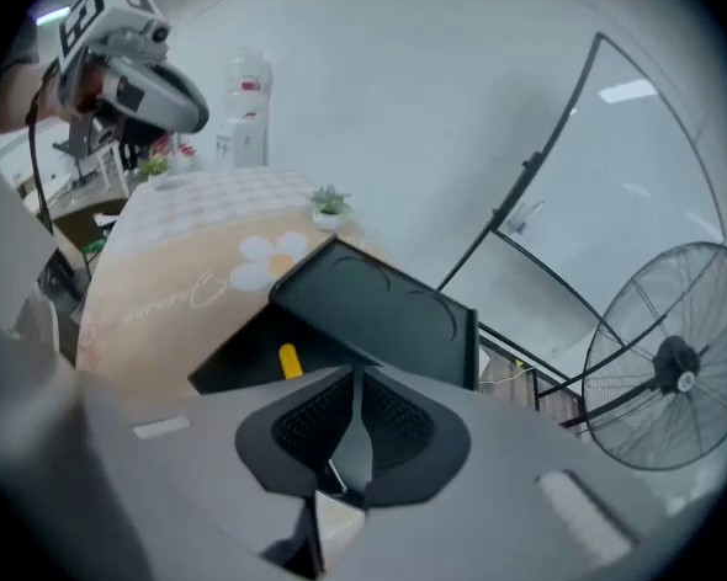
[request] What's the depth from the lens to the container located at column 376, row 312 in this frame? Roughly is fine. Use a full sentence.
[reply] The distance between the lens and the container located at column 376, row 312 is 21 cm.
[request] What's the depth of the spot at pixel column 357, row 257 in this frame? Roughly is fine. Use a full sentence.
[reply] The distance between the lens and the spot at pixel column 357, row 257 is 25 cm.
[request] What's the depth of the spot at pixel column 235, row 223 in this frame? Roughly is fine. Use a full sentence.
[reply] The distance between the lens and the spot at pixel column 235, row 223 is 33 cm.
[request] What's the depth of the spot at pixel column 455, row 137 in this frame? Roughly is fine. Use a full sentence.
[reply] The distance between the lens and the spot at pixel column 455, row 137 is 61 cm.
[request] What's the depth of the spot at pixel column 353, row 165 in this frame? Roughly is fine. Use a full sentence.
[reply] The distance between the lens and the spot at pixel column 353, row 165 is 90 cm.
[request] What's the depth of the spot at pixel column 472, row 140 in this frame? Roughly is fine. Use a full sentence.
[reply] The distance between the lens and the spot at pixel column 472, row 140 is 58 cm.
